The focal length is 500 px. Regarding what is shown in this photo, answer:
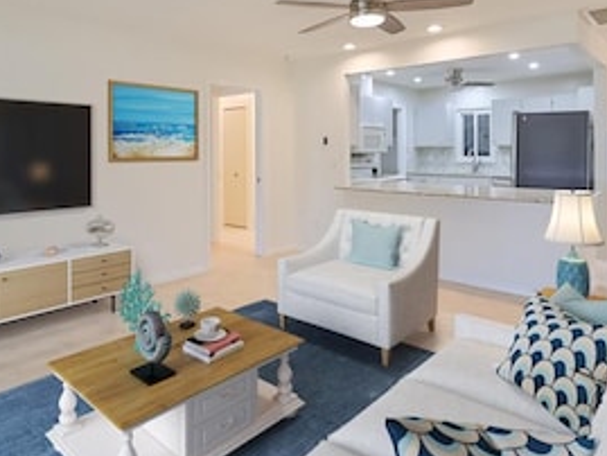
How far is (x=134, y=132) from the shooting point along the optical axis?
14.5 ft

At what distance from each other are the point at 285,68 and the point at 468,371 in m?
4.72

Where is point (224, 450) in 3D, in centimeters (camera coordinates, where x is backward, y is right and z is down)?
(-221, -36, 90)

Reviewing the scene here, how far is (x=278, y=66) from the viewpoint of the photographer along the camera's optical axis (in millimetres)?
5891

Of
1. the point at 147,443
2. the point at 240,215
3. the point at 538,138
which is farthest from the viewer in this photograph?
the point at 240,215

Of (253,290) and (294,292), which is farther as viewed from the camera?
(253,290)

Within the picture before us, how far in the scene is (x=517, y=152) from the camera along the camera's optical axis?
6.32 metres

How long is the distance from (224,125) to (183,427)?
5.72 metres

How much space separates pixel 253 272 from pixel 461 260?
205 cm

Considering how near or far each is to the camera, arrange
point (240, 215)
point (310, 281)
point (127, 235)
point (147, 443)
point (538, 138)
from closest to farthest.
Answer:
1. point (147, 443)
2. point (310, 281)
3. point (127, 235)
4. point (538, 138)
5. point (240, 215)

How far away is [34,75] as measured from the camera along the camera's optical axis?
364cm

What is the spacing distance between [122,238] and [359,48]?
3.20 metres

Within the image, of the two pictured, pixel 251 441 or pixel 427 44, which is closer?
pixel 251 441

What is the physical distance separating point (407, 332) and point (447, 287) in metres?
1.71

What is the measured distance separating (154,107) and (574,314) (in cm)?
379

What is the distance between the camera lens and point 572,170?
19.3 feet

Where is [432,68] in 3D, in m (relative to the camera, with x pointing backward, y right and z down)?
(-5.92, 1.48, -1.96)

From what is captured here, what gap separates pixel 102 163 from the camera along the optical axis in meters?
4.21

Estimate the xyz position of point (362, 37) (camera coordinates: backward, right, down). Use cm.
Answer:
(-489, 55, -197)

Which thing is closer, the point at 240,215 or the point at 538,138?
the point at 538,138

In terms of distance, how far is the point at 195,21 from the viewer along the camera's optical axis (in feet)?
13.4

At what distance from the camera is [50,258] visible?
140 inches

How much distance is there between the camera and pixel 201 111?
5.03 m
